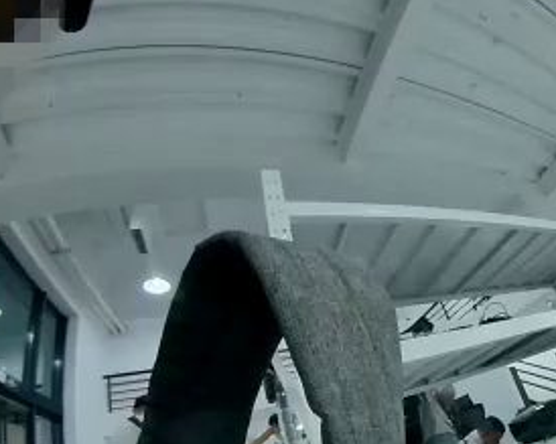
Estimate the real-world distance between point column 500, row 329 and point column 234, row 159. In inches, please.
58.3
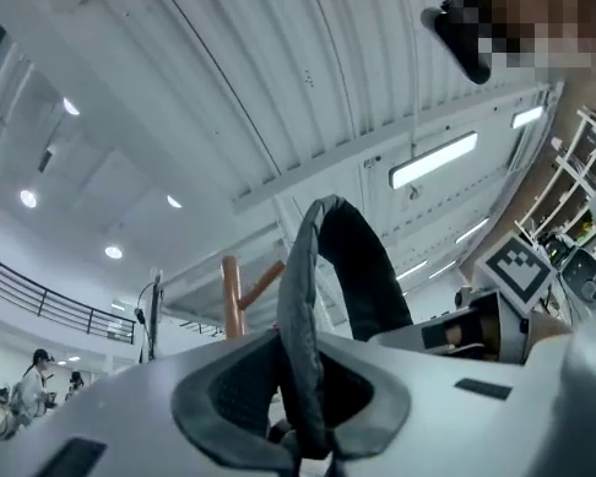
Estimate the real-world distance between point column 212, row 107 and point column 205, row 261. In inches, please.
40.0
